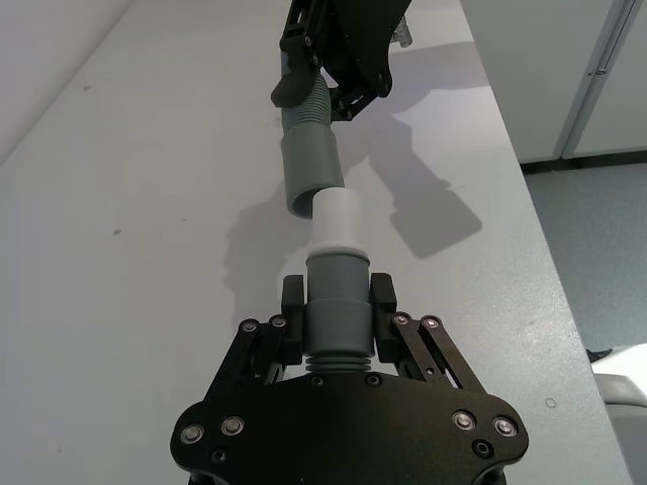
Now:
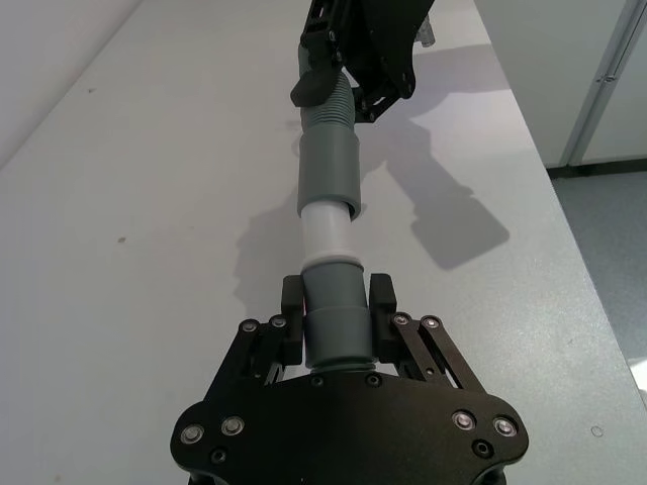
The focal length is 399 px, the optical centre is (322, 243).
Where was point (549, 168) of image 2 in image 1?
[541, 161]
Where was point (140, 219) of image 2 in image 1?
[135, 213]
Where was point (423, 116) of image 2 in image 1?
[405, 112]
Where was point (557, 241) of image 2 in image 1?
[526, 231]
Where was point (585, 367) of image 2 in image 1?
[544, 345]
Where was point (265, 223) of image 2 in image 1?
[253, 216]
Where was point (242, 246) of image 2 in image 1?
[231, 237]
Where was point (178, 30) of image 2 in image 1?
[171, 29]
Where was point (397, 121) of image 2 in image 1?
[381, 118]
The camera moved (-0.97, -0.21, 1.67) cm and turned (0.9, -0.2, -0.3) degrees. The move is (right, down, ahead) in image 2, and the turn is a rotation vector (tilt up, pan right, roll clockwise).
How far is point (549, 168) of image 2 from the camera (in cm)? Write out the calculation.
In image 1: (541, 161)
Lens distortion: small
With the camera's turn undone = (541, 161) rotated by (-0.9, 0.2, 0.3) degrees = (543, 169)
Shift in x = 543 - 549 = -6 px, too small to triangulate
Depth by eye ≈ 124.6 cm
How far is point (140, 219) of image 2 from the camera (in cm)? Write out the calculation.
In image 1: (135, 213)
Lens distortion: small
With the camera's turn undone = (135, 213) rotated by (-0.9, 0.2, 0.3) degrees = (137, 218)
Shift in x = 137 - 140 = -3 px, too small to triangulate
Depth by eye ≈ 28.0 cm
